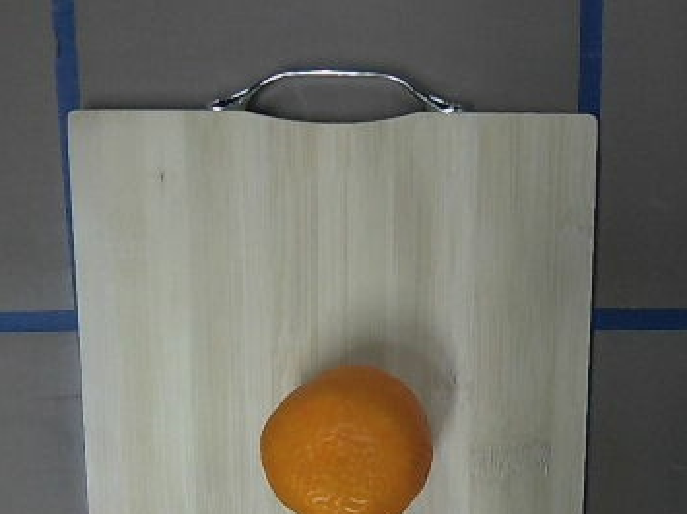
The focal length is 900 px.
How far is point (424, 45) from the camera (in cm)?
41.1
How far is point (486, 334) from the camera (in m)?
0.42
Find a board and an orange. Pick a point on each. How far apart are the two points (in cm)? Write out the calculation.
Board: at (257, 253), depth ≈ 42.0 cm
Orange: at (346, 441), depth ≈ 36.3 cm
Offset across the image ≈ 9.6 cm
Depth offset = 42.0 − 36.3 = 5.7 cm
Distance = √(offset across the image² + depth offset²) = √(9.6² + 5.7²) = 11.2 cm
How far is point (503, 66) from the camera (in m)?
0.41
